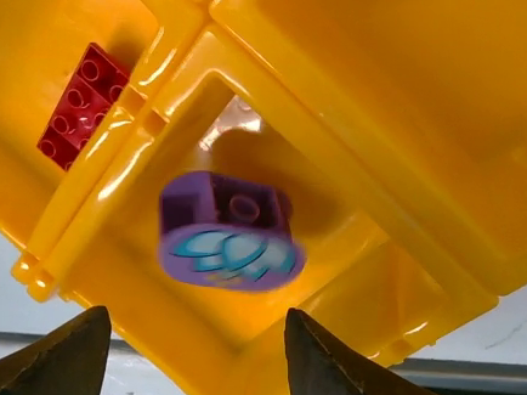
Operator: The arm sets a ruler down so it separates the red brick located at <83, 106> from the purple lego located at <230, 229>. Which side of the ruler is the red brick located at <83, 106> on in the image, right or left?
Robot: Left
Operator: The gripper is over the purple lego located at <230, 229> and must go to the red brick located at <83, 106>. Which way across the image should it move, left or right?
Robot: Left
